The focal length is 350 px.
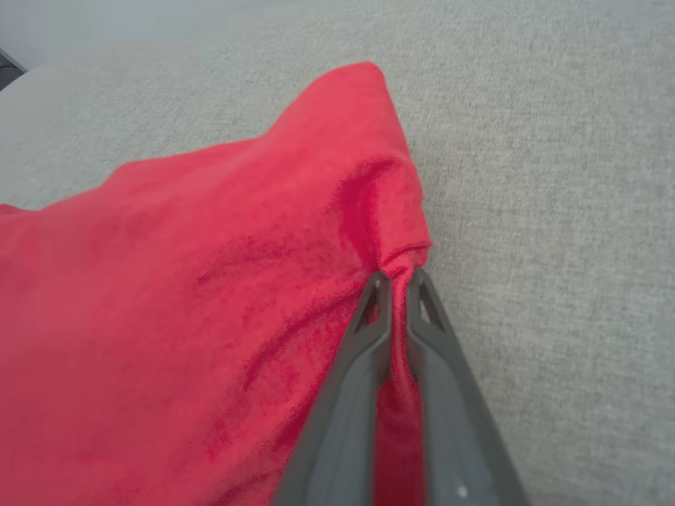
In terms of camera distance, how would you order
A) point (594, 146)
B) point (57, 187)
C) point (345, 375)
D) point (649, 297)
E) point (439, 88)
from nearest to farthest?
point (345, 375) < point (649, 297) < point (594, 146) < point (439, 88) < point (57, 187)

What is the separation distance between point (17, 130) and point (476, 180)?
39.8 centimetres

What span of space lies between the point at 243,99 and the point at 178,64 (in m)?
0.10

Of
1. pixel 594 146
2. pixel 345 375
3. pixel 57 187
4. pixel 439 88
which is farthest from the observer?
pixel 57 187

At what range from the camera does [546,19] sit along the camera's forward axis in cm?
16.5

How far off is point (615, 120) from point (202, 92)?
0.768ft

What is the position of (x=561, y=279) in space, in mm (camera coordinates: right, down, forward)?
(72, 9, 105)

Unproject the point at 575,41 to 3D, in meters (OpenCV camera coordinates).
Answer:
(0.111, -0.100, 0.150)

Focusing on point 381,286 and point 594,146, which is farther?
point 594,146

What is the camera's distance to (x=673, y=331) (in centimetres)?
8.8

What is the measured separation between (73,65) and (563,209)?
0.46 meters

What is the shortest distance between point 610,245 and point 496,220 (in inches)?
1.46

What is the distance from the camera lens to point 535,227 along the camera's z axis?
116 mm

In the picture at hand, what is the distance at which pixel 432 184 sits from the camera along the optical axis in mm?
139

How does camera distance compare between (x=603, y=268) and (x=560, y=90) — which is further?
(x=560, y=90)

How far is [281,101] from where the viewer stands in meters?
0.20

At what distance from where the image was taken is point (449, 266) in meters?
0.12

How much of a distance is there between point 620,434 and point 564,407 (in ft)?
0.05

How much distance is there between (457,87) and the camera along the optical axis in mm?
160

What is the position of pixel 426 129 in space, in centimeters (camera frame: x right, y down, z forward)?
(4.0, -5.5, 15.4)

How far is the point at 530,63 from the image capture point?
152mm

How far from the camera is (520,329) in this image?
0.341ft
